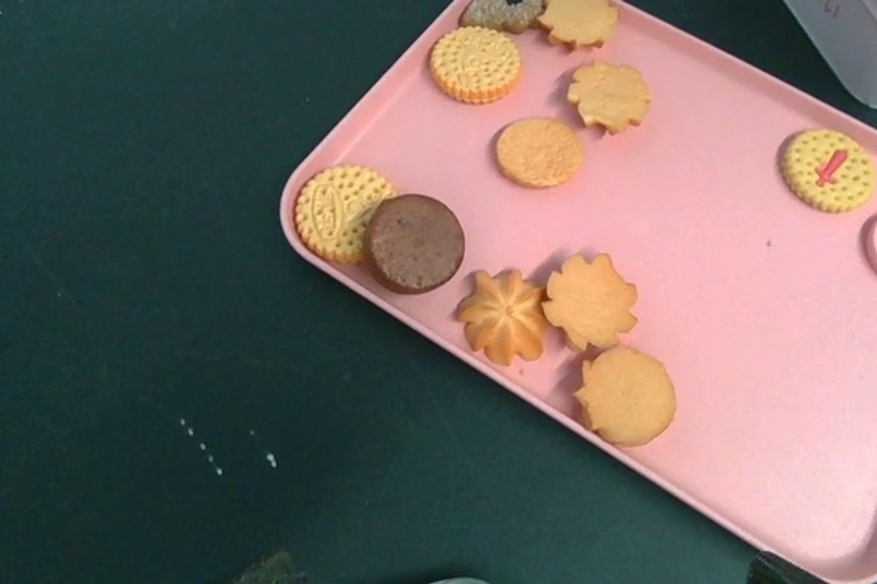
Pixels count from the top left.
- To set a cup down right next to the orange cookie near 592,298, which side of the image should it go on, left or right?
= right
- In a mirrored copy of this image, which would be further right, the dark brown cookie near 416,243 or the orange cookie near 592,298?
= the dark brown cookie
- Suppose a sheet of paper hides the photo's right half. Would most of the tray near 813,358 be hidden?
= yes
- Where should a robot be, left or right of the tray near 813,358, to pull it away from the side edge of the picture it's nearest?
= left
